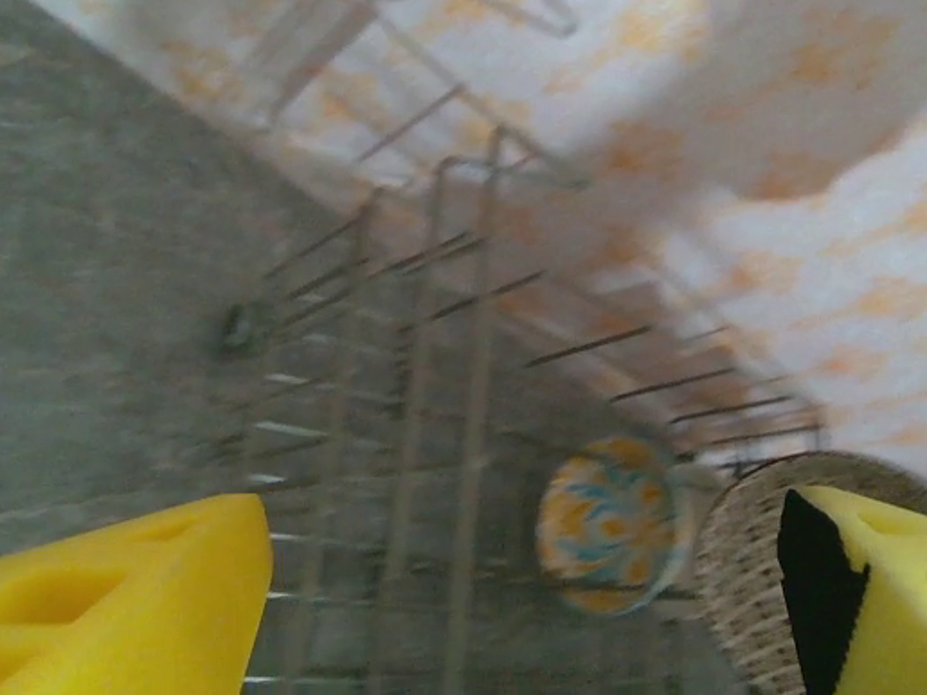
In this camera frame, the fingers aim at the brown speckled bowl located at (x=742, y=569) once they move down.
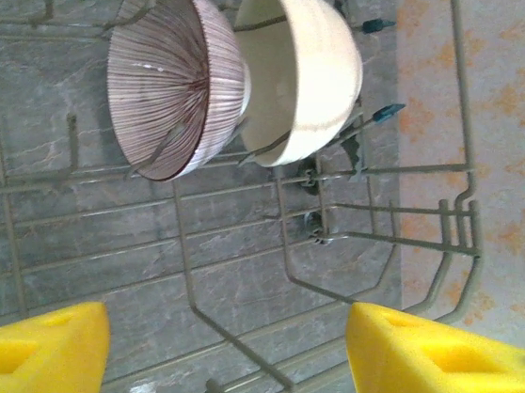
In this camera frame, the fingers aim at the cream bowl located at (x=303, y=69) once they move up.
